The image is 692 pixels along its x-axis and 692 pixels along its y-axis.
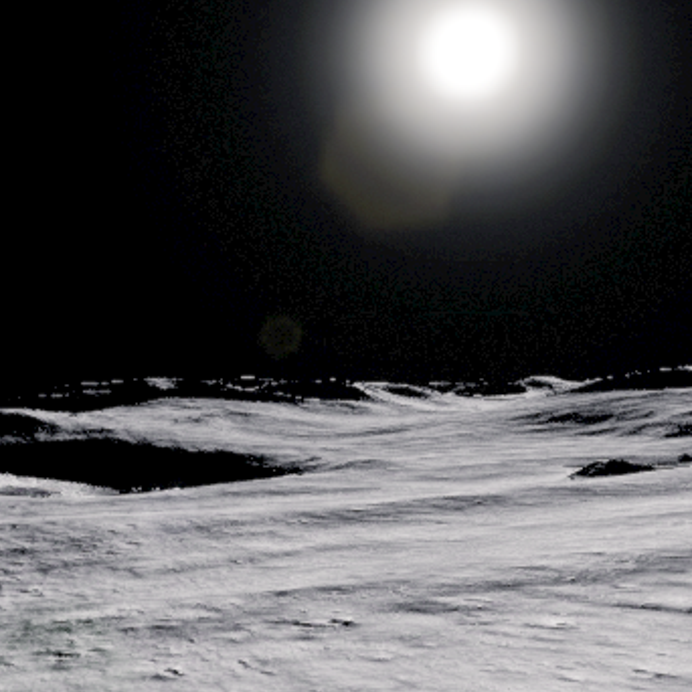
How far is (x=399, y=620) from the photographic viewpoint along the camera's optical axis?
19098 mm

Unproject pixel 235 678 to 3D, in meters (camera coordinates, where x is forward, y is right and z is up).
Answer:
(14.62, -2.68, -8.15)

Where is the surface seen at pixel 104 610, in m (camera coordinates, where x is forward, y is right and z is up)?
(24.90, -10.19, -11.31)

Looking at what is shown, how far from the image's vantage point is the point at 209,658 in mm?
16487

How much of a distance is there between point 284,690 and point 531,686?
5072 mm

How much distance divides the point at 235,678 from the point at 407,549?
2200 cm

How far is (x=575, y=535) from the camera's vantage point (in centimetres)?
3439

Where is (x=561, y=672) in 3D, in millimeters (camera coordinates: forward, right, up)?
(13838, 4371, -6964)

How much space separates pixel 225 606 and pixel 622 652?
45.9 ft

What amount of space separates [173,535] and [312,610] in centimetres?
2832

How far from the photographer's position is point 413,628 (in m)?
18.1

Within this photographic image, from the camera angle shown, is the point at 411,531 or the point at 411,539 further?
the point at 411,531

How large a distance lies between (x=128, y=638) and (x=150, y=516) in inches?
1555

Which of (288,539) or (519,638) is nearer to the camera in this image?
(519,638)

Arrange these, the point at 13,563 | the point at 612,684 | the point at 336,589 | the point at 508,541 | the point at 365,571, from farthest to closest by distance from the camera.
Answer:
the point at 13,563 > the point at 508,541 > the point at 365,571 > the point at 336,589 > the point at 612,684

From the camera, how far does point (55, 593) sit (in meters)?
29.4

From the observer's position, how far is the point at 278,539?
44.1 meters

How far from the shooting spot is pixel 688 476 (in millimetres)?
61499

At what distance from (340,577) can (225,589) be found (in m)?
5.10

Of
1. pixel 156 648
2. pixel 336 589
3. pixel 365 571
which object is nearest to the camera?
pixel 156 648

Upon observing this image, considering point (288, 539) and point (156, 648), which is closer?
point (156, 648)

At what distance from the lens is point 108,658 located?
1730cm

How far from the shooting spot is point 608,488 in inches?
2339
